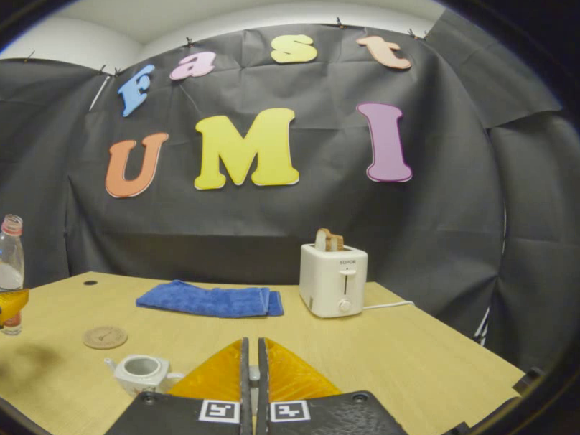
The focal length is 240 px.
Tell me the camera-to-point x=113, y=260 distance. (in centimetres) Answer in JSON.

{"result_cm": 73}

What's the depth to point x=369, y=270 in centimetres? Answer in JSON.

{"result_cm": 71}

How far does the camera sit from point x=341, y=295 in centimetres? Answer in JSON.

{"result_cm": 46}

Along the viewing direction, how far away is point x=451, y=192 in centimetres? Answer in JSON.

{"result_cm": 61}

